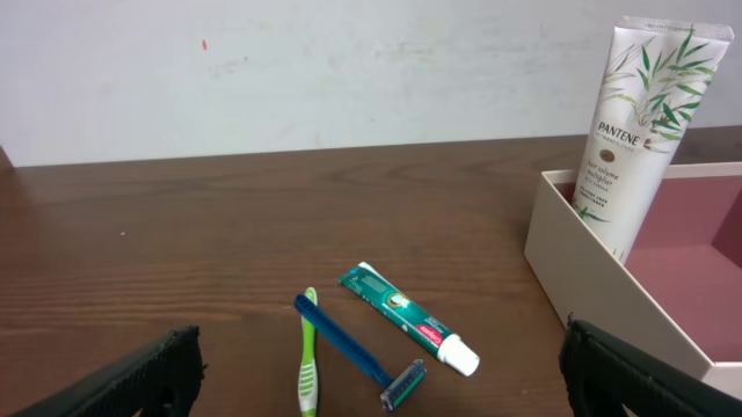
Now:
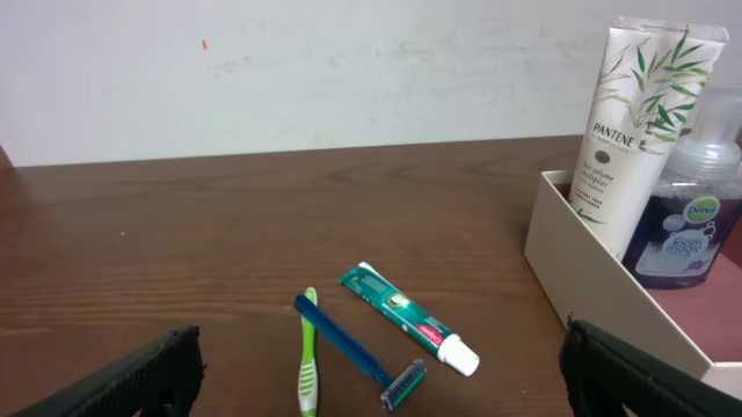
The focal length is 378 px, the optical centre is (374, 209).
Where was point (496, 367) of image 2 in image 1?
[496, 367]
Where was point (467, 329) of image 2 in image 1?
[467, 329]
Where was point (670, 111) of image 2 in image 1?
[675, 110]
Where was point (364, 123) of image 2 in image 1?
[364, 123]
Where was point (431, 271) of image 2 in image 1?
[432, 271]
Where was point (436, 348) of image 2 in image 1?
[436, 348]
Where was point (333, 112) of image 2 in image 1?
[333, 112]
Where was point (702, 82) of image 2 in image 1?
[707, 81]
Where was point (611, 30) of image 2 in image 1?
[616, 30]
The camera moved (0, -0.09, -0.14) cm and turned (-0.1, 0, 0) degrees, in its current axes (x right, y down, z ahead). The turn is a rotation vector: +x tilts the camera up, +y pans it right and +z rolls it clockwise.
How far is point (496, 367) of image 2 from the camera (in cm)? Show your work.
In image 1: (496, 367)
Lens distortion: small
Without the rotation = (496, 367) rotated by (0.1, 0, 0) degrees = (496, 366)
Parallax in y = 366 − 367 = -1 px, too small to triangulate
Depth ≈ 26.9 cm
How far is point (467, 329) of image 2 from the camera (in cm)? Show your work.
In image 1: (467, 329)
Lens distortion: small
Without the rotation = (467, 329) rotated by (0.1, 0, 0) degrees = (467, 328)
Parallax in y = 328 − 329 = -1 px, too small to triangulate
Depth ≈ 29.9 cm
